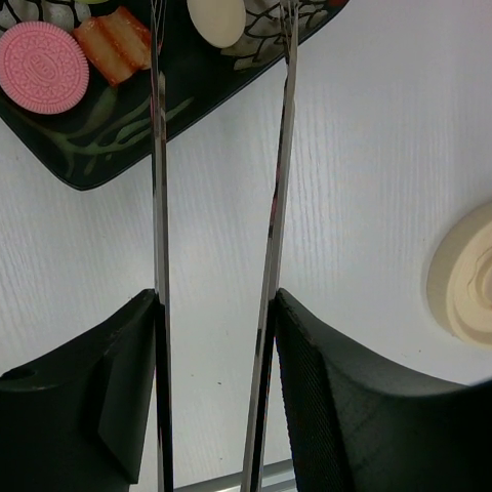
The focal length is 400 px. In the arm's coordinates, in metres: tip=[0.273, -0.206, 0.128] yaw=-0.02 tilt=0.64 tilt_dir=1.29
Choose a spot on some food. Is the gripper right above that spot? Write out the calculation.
Food: at (116, 41)
Spot straight below the gripper: (182, 233)
Offset right in the image ≈ -0.033 m
Offset up in the image ≈ 0.107 m
Image right, in the arm's axes = (cos(yaw), sin(yaw)) = (cos(-0.02), sin(-0.02)) = (1.000, -0.020)
Image up, in the arm's axes = (-sin(yaw), cos(yaw)) = (0.020, 1.000)
Move = offset right × image right + offset up × image up = -0.033 × (1.000, -0.020) + 0.107 × (0.020, 1.000) = (-0.031, 0.108) m
Target = tip + move = (0.273, -0.206) + (-0.031, 0.108) = (0.242, -0.098) m
Distance to move = √((-0.031)² + 0.108²) = 0.112 m
Lined up (within 0.02 m)? 0.112 ≥ 0.02, so no
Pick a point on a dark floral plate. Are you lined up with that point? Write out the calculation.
Dark floral plate: at (88, 144)
Spot straight below the gripper: (182, 233)
Offset right in the image ≈ -0.051 m
Offset up in the image ≈ 0.057 m
Image right, in the arm's axes = (cos(yaw), sin(yaw)) = (cos(-0.02), sin(-0.02)) = (1.000, -0.020)
Image up, in the arm's axes = (-sin(yaw), cos(yaw)) = (0.020, 1.000)
Move = offset right × image right + offset up × image up = -0.051 × (1.000, -0.020) + 0.057 × (0.020, 1.000) = (-0.050, 0.058) m
Target = tip + move = (0.273, -0.206) + (-0.050, 0.058) = (0.223, -0.148) m
Distance to move = √((-0.050)² + 0.058²) = 0.077 m
Lined up (within 0.02 m)? 0.077 ≥ 0.02, so no
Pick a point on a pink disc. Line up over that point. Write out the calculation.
Pink disc: at (40, 64)
Spot straight below the gripper: (182, 233)
Offset right in the image ≈ -0.071 m
Offset up in the image ≈ 0.096 m
Image right, in the arm's axes = (cos(yaw), sin(yaw)) = (cos(-0.02), sin(-0.02)) = (1.000, -0.020)
Image up, in the arm's axes = (-sin(yaw), cos(yaw)) = (0.020, 1.000)
Move = offset right × image right + offset up × image up = -0.071 × (1.000, -0.020) + 0.096 × (0.020, 1.000) = (-0.069, 0.097) m
Target = tip + move = (0.273, -0.206) + (-0.069, 0.097) = (0.204, -0.109) m
Distance to move = √((-0.069)² + 0.097²) = 0.119 m
Lined up to begin with (within 0.02 m)? 0.119 ≥ 0.02, so no
